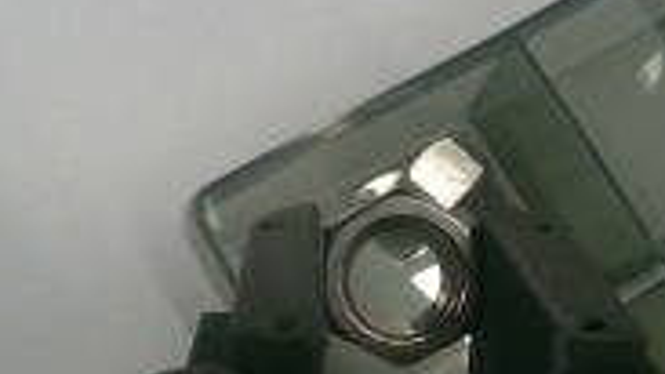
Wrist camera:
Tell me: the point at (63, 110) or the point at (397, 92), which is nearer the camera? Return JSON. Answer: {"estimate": "point at (397, 92)"}
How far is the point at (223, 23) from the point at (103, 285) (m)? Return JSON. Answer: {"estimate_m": 0.065}
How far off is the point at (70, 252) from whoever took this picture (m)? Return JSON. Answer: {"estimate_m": 0.166}
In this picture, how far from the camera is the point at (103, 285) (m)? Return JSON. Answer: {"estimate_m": 0.165}
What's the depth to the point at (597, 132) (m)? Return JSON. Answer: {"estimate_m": 0.179}
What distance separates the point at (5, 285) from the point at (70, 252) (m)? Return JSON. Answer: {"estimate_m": 0.015}
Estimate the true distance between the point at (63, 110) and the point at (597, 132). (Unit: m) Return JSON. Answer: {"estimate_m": 0.119}
